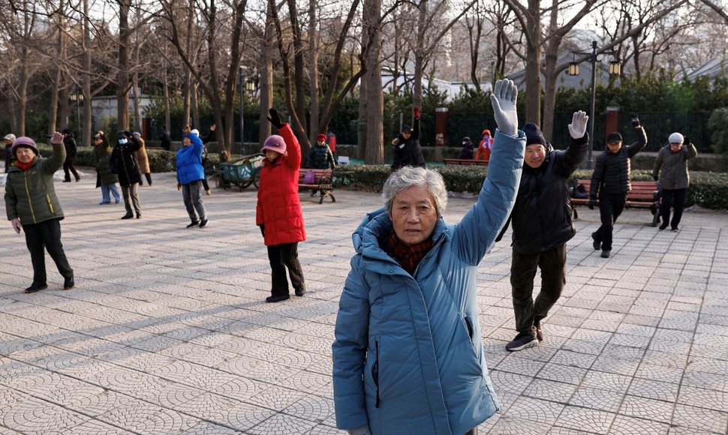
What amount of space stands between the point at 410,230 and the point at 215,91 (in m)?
17.1

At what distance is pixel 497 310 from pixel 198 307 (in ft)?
9.28

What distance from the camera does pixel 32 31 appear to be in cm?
2858

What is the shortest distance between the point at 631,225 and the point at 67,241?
372 inches

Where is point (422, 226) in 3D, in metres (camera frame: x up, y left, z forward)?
(-0.03, -0.22, 2.45)

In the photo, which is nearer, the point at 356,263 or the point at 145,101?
the point at 356,263

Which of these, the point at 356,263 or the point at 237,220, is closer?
the point at 356,263

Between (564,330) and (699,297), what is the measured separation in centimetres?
204

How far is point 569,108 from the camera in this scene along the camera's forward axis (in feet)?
95.5

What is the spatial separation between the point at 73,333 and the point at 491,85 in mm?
31710

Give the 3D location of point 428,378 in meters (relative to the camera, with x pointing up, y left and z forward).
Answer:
(-0.56, -0.22, 2.27)

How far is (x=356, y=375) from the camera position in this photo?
237 centimetres

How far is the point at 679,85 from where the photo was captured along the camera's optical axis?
2642cm

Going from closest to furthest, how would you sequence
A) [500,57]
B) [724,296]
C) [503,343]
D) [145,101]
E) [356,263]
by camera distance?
[356,263] → [503,343] → [724,296] → [500,57] → [145,101]

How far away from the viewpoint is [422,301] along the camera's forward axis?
2289 mm

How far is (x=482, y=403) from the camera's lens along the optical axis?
238 cm

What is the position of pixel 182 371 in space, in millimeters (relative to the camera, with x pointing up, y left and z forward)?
(-1086, 1281, 4629)

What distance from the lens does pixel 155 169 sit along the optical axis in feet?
78.4

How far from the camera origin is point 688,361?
4.79m

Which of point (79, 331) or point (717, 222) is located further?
point (717, 222)

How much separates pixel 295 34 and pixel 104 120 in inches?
1168

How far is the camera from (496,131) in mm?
2525

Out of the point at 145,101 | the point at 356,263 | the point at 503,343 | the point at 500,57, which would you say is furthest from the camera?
the point at 145,101
